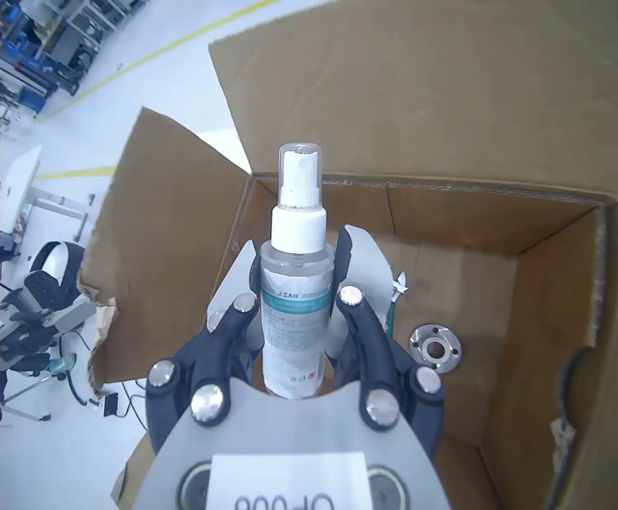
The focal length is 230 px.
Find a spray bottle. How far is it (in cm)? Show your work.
Pixel: (297, 257)
Edge pixels: (261, 271), (332, 271)
Size in pixels = 332 - 261 = 71 px
Actual size ≈ 3.3 cm
Distance from the camera = focal length × actual size / size in pixels = 230 × 3.3 / 71 = 10.7 cm
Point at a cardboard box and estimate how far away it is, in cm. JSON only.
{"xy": [464, 128], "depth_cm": 14.5}
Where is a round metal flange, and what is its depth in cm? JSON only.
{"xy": [434, 346], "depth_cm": 26.8}
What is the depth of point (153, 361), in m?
0.205
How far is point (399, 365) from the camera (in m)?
0.074
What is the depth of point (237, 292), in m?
0.094
